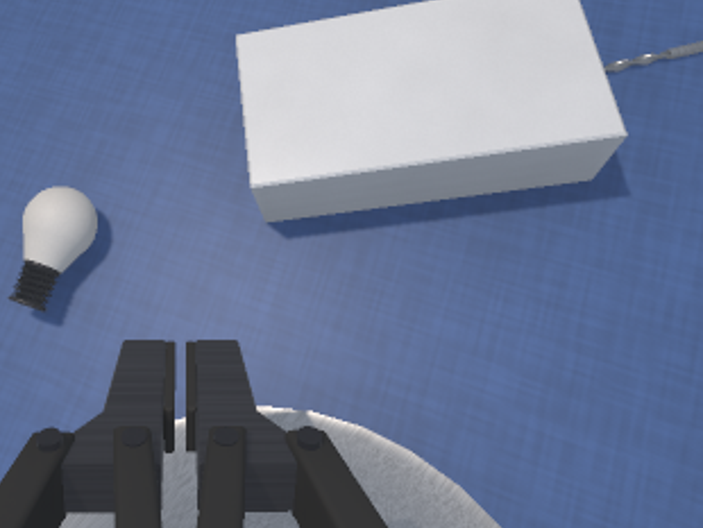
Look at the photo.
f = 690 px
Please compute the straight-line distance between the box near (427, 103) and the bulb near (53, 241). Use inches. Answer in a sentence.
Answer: The real-world distance between the box near (427, 103) and the bulb near (53, 241) is approximately 5.0 inches.
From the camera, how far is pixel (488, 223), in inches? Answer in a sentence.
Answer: Pixel (488, 223) appears at a camera distance of 9.3 inches.
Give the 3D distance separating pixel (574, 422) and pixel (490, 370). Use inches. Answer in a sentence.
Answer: Measured point to point, pixel (574, 422) and pixel (490, 370) are 1.0 inches apart.
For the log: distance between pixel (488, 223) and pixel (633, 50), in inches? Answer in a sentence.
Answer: Between pixel (488, 223) and pixel (633, 50), the distance is 3.2 inches.
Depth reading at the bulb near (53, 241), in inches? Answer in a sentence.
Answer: The depth of the bulb near (53, 241) is 8.4 inches.
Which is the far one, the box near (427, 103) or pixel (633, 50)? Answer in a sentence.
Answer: Comparing the box near (427, 103) with pixel (633, 50), the object at greater depth is pixel (633, 50).
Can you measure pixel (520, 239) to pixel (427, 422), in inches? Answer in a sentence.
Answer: The Euclidean distance from pixel (520, 239) to pixel (427, 422) measures 2.5 inches.
